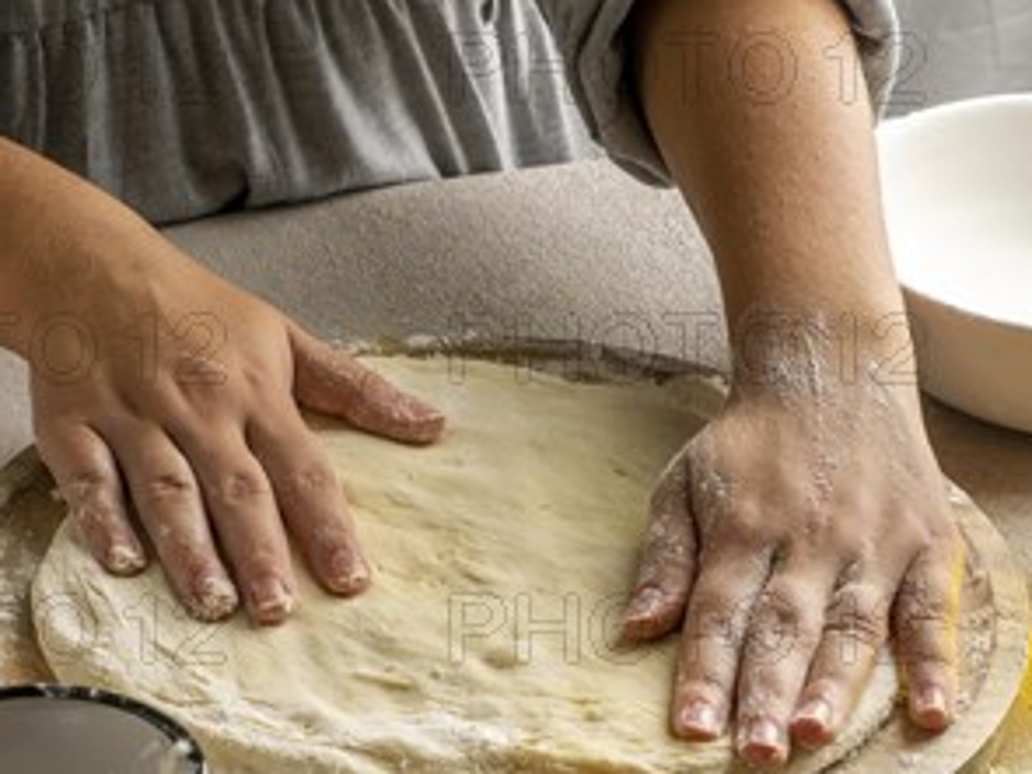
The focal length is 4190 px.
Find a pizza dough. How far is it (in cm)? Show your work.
Pixel: (446, 625)
Endpoints: (54, 667), (886, 667)
Span in pixels = 886 - 54 = 832 px
True span: about 26.2 cm
Depth = focal length * true span / span in pixels = 4190 * 26.2 / 832 = 131.9 cm
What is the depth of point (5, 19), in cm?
160.1
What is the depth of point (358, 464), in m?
1.419
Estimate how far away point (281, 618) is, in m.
1.328
